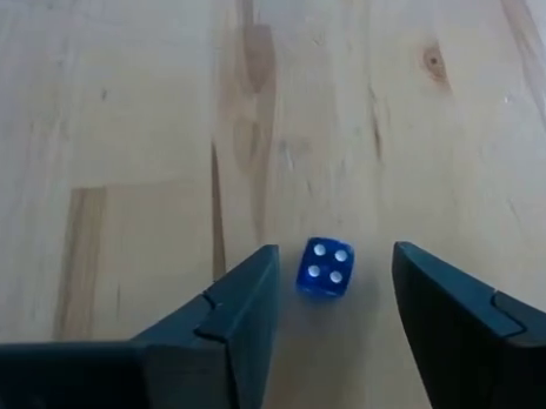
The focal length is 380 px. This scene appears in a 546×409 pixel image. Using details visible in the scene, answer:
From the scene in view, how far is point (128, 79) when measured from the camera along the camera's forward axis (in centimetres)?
13.9

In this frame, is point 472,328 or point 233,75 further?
point 233,75

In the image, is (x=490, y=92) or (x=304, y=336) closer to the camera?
(x=304, y=336)

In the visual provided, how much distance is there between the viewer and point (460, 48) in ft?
0.469

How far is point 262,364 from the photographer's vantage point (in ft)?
0.281

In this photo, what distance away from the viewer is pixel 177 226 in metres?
0.120

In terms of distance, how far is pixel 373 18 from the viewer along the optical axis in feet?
0.487

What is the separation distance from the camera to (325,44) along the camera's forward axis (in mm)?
144

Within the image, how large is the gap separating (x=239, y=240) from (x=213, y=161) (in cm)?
2.8

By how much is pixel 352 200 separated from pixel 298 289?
0.033m

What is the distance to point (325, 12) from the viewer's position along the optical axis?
150mm

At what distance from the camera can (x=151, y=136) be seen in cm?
13.1

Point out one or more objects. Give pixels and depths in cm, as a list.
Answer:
- tiny blue die (324, 268): 10.1 cm

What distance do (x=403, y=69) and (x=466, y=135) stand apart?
3.4 centimetres

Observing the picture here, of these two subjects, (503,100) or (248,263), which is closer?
(248,263)

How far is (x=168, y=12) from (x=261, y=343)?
5.10 inches

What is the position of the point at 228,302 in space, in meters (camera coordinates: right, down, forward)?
(-0.008, 0.018, 0.072)

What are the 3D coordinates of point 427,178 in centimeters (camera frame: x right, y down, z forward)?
(5.2, -0.9, 12.4)
